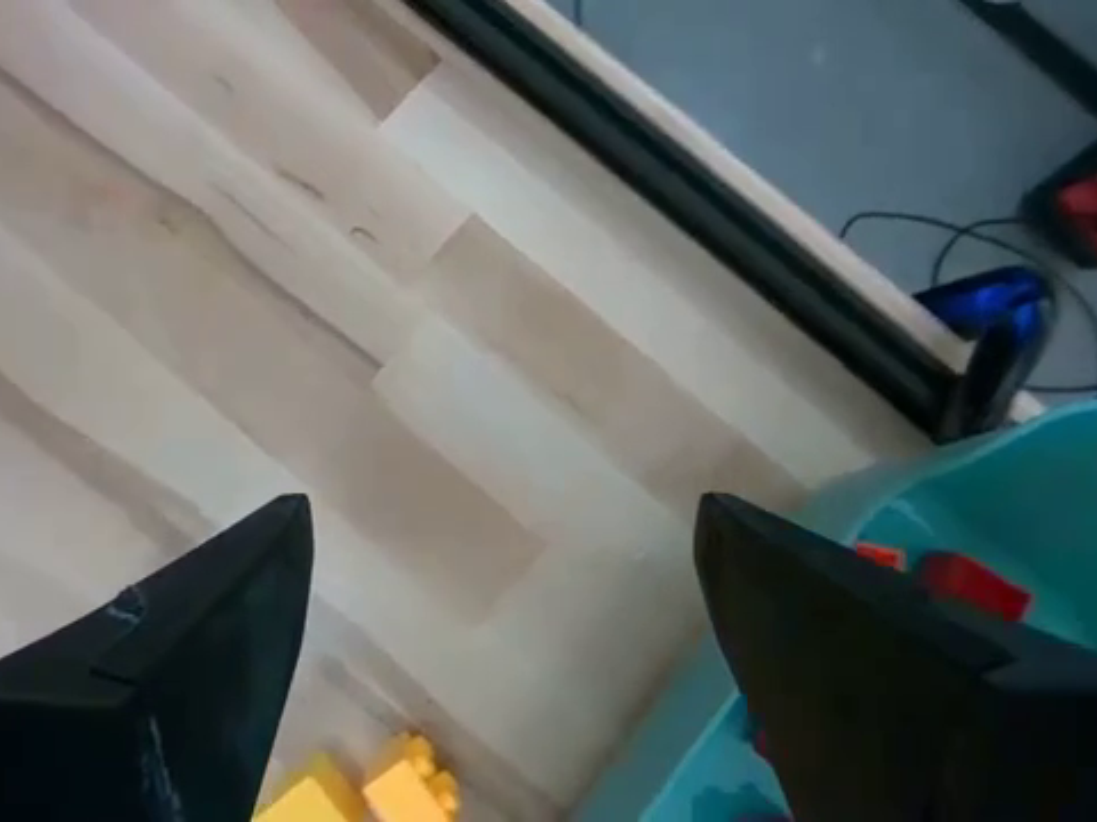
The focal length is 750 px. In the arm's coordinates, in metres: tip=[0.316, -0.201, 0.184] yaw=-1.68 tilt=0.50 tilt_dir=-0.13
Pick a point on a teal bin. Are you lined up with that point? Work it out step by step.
Teal bin: at (1041, 498)
Spot straight below the gripper: (473, 518)
Error right in the picture ≈ 0.196 m
Error up in the picture ≈ 0.007 m
Picture right, in the arm's axes = (cos(yaw), sin(yaw)) = (cos(-1.68), sin(-1.68)) = (-0.109, -0.994)
Picture up, in the arm's axes = (-sin(yaw), cos(yaw)) = (0.994, -0.109)
Move = error right * picture right + error up * picture up = 0.196 * (-0.109, -0.994) + 0.007 * (0.994, -0.109) = (-0.014, -0.196) m
New position = tip + move = (0.316, -0.201) + (-0.014, -0.196) = (0.302, -0.397) m
Distance to move = sqrt((-0.014)^2 + (-0.196)^2) = 0.196 m
Lined up (within 0.02 m)? 0.196 >= 0.02, so no
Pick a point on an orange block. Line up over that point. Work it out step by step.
Orange block: at (412, 791)
Spot straight below the gripper: (473, 518)
Error right in the picture ≈ -0.022 m
Error up in the picture ≈ -0.095 m
Picture right, in the arm's axes = (cos(yaw), sin(yaw)) = (cos(-1.68), sin(-1.68)) = (-0.109, -0.994)
Picture up, in the arm's axes = (-sin(yaw), cos(yaw)) = (0.994, -0.109)
Move = error right * picture right + error up * picture up = -0.022 * (-0.109, -0.994) + (-0.095) * (0.994, -0.109) = (-0.092, 0.032) m
New position = tip + move = (0.316, -0.201) + (-0.092, 0.032) = (0.224, -0.169) m
Distance to move = sqrt((-0.092)^2 + 0.032^2) = 0.097 m
Lined up to begin with (within 0.02 m)? 0.097 >= 0.02, so no
